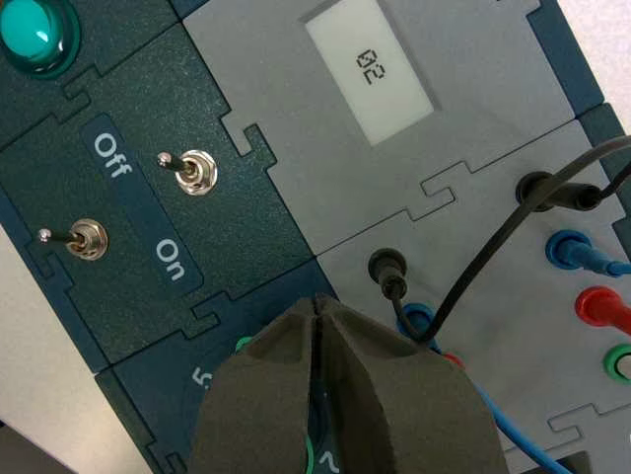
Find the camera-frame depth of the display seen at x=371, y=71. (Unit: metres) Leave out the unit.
0.149
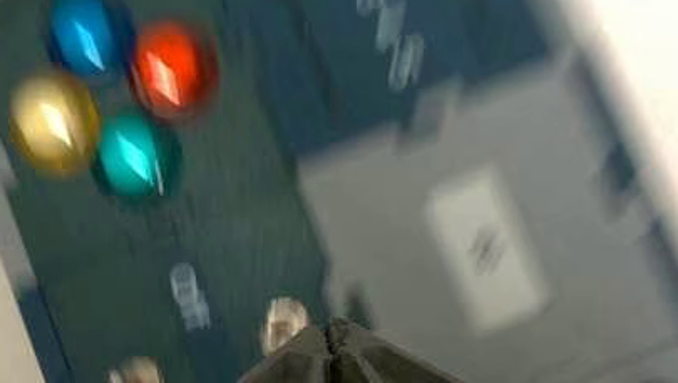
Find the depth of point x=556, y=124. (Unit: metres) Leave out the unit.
0.250
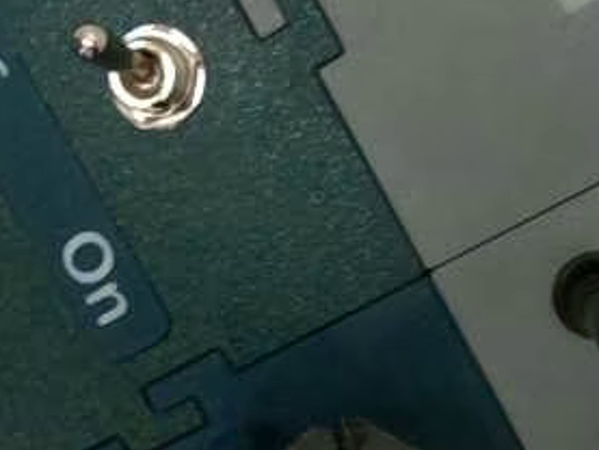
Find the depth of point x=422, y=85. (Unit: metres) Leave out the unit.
0.149
